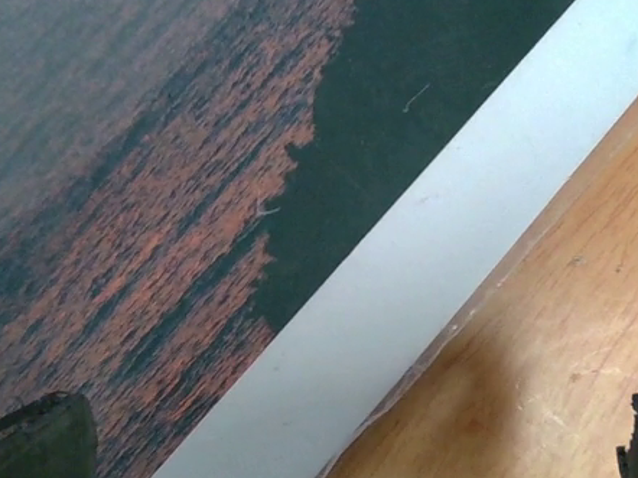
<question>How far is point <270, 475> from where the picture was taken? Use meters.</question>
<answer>0.123 m</answer>
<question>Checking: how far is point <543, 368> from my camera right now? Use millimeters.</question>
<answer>126 mm</answer>
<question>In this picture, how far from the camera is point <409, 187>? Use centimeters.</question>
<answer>13.0 cm</answer>
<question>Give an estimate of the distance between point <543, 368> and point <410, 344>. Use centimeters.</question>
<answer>3.1 cm</answer>
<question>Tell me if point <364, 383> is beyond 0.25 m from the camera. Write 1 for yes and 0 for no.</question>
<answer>0</answer>
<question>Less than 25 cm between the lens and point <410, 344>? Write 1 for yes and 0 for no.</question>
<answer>1</answer>
